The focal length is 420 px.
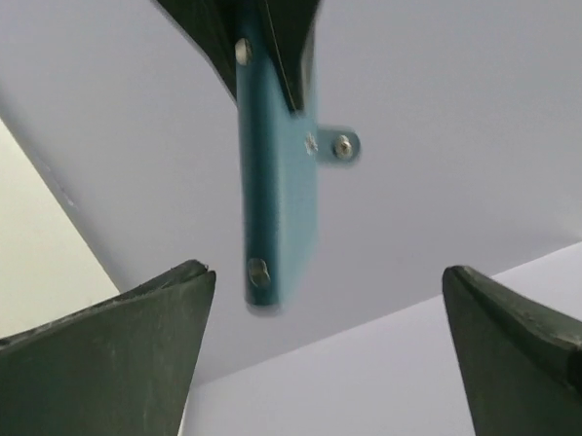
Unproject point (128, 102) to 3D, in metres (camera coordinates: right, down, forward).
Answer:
(-0.250, -0.179, 0.673)

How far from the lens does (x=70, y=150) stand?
702 mm

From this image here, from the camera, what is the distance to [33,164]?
0.675 meters

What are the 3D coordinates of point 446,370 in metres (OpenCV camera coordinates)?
(0.279, 0.273, 0.729)

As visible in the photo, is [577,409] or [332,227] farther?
[332,227]

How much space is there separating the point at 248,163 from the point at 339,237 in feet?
2.203

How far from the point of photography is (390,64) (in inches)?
25.75

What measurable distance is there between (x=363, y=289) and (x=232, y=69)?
0.767 meters

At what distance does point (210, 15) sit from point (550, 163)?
809 millimetres

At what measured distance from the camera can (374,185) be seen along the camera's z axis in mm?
750

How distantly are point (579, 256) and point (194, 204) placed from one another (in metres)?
0.815

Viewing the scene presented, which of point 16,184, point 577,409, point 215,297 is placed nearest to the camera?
point 577,409

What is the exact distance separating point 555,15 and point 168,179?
2.269ft

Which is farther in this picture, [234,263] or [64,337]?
[234,263]

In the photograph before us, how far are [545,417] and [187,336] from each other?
94mm

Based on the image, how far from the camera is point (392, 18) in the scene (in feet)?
2.041

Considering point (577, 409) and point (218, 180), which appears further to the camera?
point (218, 180)

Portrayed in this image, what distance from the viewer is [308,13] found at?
120 mm

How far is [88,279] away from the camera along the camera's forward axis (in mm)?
674

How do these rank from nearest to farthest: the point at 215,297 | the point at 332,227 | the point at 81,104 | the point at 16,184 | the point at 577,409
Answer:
the point at 577,409 → the point at 16,184 → the point at 81,104 → the point at 332,227 → the point at 215,297

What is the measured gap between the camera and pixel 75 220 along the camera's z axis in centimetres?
74.2

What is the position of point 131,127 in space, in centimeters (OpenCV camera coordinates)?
(-25.1, -14.5, 69.0)

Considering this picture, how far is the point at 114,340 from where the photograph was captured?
8.8 centimetres
